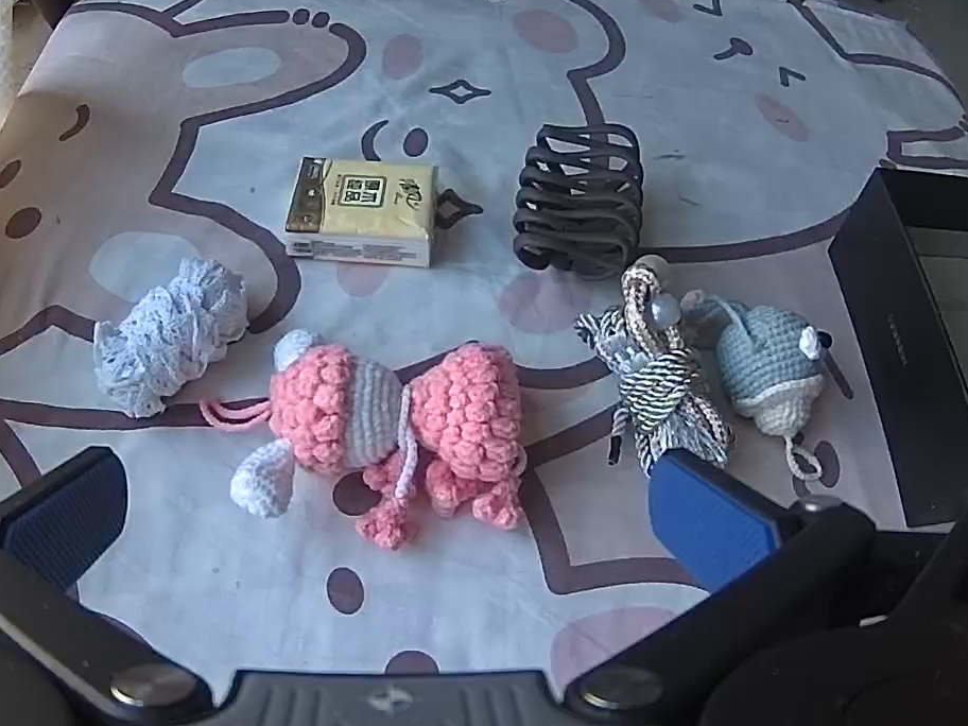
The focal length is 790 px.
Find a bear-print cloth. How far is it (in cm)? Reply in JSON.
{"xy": [200, 557], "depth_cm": 31.7}
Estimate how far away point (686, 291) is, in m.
0.40
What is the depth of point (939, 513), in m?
0.29
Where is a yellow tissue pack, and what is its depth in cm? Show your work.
Location: (363, 210)
Endpoints: (289, 208), (434, 215)
Apparent size = sqrt((434 - 289)^2 + (215 - 208)^2) = 145 px
Physical size: about 7.4 cm
Depth = focal length * physical size / apparent size = 790 * 7.4 / 145 = 40.3 cm
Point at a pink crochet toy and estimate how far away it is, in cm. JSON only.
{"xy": [390, 431], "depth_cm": 31.7}
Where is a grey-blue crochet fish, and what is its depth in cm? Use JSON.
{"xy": [772, 357], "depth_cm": 32.5}
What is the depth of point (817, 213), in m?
0.43
